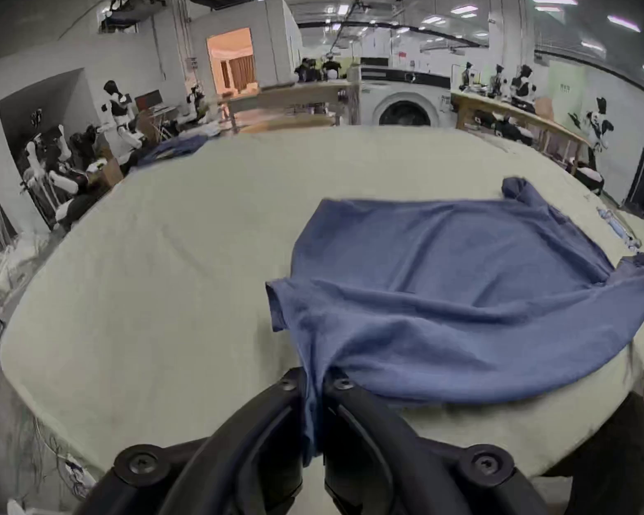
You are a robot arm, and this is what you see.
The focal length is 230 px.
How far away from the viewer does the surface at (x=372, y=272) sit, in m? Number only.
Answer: 0.264
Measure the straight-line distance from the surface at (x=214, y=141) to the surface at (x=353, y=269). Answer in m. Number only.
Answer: 0.946
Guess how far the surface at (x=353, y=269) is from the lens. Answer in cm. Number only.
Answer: 25.1
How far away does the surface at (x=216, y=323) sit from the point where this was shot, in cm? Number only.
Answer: 23.5
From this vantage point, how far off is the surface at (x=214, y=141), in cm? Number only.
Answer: 86.9
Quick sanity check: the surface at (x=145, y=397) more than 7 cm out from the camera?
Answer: yes
